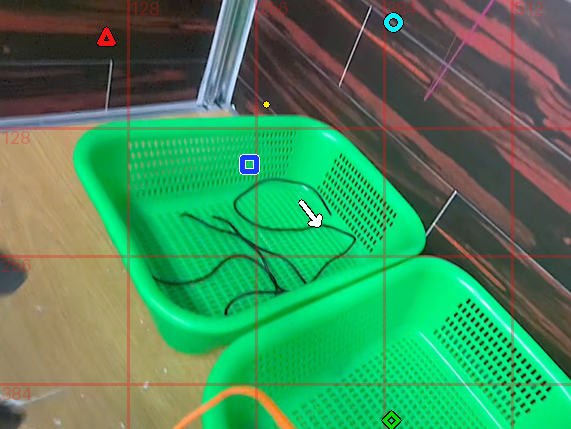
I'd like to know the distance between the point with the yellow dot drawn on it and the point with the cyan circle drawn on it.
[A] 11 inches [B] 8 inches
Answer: A
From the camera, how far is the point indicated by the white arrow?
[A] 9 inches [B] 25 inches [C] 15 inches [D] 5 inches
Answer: B
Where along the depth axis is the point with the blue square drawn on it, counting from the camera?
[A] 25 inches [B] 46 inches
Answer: A
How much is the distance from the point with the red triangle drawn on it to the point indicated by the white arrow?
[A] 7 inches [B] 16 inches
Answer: B
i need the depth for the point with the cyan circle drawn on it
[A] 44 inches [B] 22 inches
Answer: B
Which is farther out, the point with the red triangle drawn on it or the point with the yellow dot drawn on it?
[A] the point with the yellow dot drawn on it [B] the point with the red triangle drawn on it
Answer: A
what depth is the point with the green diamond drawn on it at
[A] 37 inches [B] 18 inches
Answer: B
